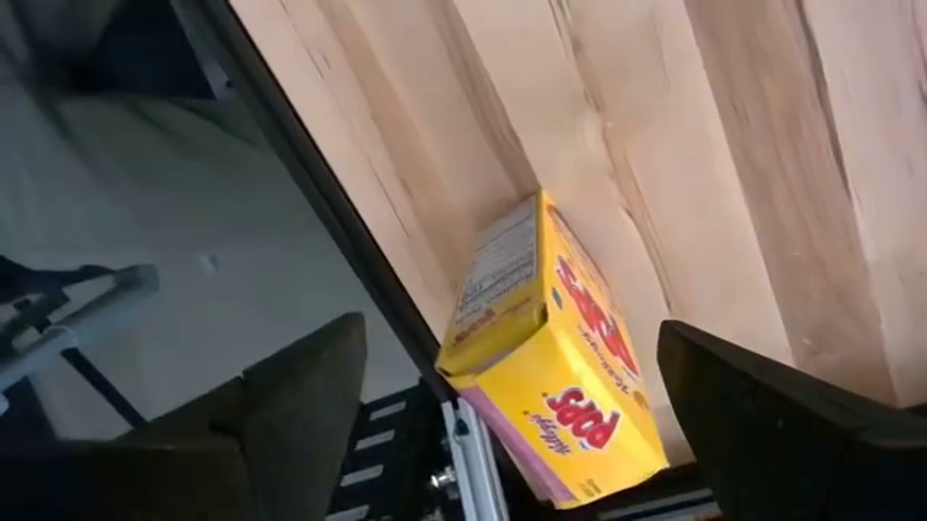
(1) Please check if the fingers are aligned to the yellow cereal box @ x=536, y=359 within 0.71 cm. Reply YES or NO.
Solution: NO
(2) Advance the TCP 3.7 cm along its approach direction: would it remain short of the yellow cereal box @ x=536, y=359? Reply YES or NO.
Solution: NO
